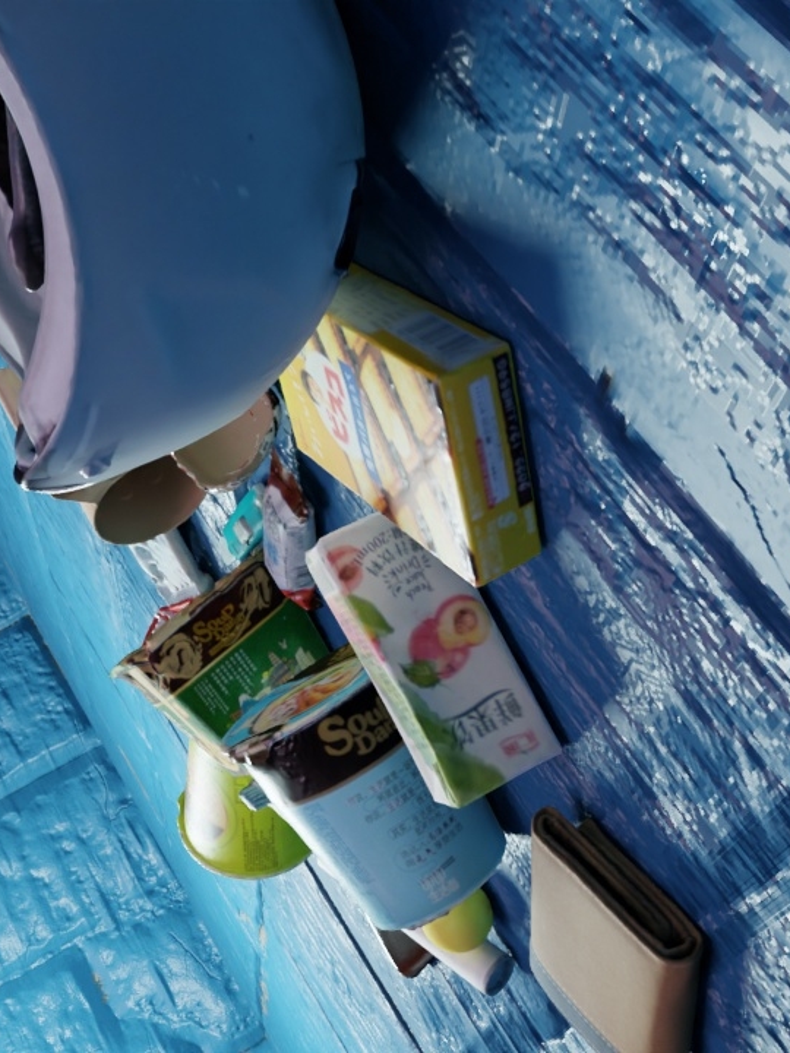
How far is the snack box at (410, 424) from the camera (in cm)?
50.2
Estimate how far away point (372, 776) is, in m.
0.603
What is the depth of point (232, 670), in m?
0.775
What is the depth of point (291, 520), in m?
0.703
